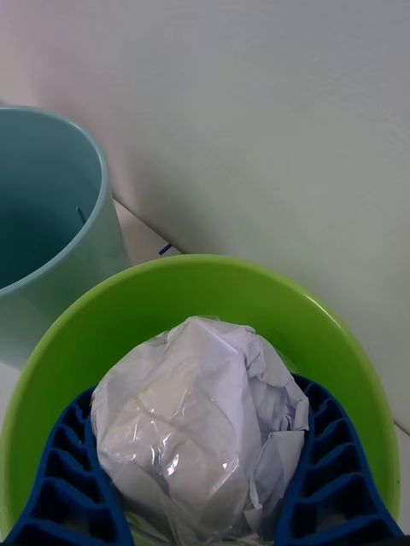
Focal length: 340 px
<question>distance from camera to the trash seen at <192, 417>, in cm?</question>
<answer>The camera is 8.7 centimeters from the trash seen at <192, 417>.</answer>
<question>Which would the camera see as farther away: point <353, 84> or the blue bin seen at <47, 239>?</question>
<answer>Looks like the blue bin seen at <47, 239>.</answer>
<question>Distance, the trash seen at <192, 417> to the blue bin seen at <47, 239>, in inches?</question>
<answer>About 12.7 inches.</answer>
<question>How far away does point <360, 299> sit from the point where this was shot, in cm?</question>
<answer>Maybe 27.9 centimeters.</answer>
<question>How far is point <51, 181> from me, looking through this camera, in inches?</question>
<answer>11.7 inches.</answer>
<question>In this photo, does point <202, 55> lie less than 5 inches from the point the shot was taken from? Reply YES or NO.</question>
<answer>NO</answer>
